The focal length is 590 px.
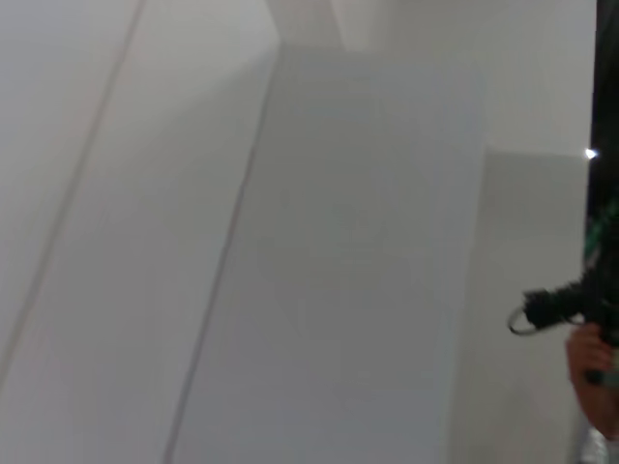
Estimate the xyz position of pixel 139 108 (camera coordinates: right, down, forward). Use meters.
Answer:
(-0.178, -0.137, 0.644)

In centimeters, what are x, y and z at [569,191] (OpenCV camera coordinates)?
(84.1, -13.6, 188.1)

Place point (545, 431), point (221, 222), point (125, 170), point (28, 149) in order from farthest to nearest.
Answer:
point (545, 431)
point (221, 222)
point (125, 170)
point (28, 149)

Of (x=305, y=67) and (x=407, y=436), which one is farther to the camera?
(x=305, y=67)

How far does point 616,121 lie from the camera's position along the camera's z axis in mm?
3612

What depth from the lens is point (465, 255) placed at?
90.0 centimetres

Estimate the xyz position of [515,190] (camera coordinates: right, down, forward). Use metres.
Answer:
(0.681, -0.141, 1.899)

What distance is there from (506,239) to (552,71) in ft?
1.93

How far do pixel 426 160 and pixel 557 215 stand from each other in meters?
1.09

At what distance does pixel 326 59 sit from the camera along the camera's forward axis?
1.03 meters

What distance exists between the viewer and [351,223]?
3.037 feet

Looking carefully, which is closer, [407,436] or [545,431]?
[407,436]

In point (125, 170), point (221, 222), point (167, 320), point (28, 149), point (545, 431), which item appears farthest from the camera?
point (545, 431)

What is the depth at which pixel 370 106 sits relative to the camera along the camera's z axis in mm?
991

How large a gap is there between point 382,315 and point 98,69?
1.712 feet

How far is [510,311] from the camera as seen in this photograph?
1.77 m

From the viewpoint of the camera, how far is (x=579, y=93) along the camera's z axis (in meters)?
1.97

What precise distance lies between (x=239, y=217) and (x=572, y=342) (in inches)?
21.71

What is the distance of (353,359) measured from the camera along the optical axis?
0.86 m

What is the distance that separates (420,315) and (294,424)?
0.791ft

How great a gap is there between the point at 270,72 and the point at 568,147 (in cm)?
129.0

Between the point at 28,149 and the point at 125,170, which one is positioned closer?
the point at 28,149

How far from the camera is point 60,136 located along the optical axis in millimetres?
529
